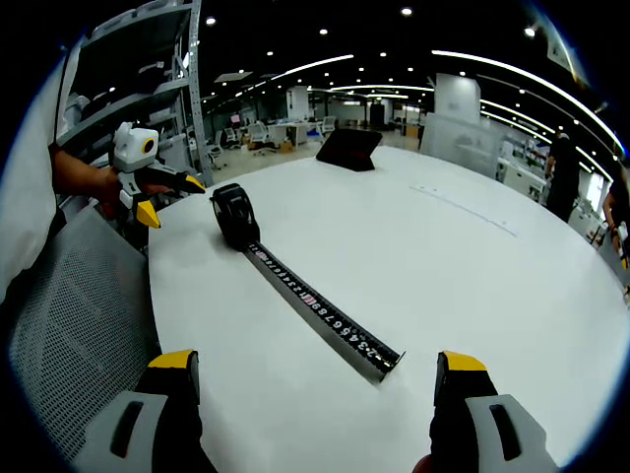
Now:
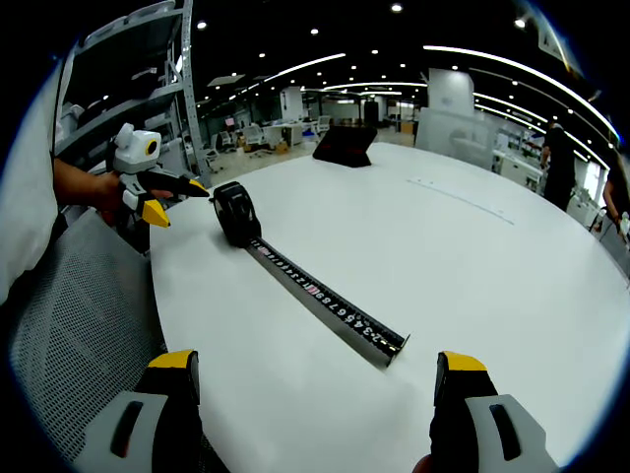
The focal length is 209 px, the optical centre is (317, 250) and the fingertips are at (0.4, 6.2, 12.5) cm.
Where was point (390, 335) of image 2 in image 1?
[385, 351]
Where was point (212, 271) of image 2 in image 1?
[209, 272]
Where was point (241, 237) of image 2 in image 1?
[239, 241]
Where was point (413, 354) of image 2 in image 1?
[408, 369]
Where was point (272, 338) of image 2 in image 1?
[266, 346]
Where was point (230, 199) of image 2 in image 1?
[229, 202]
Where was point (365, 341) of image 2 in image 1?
[360, 356]
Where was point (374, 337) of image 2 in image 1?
[369, 352]
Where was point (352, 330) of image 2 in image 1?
[347, 344]
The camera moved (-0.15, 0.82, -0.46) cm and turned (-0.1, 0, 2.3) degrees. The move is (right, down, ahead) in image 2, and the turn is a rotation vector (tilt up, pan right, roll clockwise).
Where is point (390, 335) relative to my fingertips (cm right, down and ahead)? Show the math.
Same point in image 1: (385, 351)
Lens distortion: too large to triangulate
Depth by eye ≈ 14.8 cm
Right of the camera ≈ 5.8 cm
Down from the camera ≈ 6.7 cm
Offset = (right, down, depth) − fingertips = (5.8, 6.7, 14.8) − (0.4, 6.2, 12.5) = (5.4, 0.5, 2.3) cm
Between the fingers? no
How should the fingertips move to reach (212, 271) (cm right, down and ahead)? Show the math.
Same point in image 1: (209, 272)
Lens distortion: small
Corrected for the turn = (209, 272) rotated by (0.1, 0, -2.3) degrees = (210, 276)
Shift in y = 276 − 271 = 5 px, too small to triangulate
Depth by eye ≈ 24.9 cm
Right of the camera ≈ -13.9 cm
Down from the camera ≈ 2.8 cm
Offset = (right, down, depth) − fingertips = (-13.9, 2.8, 24.9) − (0.4, 6.2, 12.5) = (-14.3, -3.4, 12.4) cm
Between the fingers? no
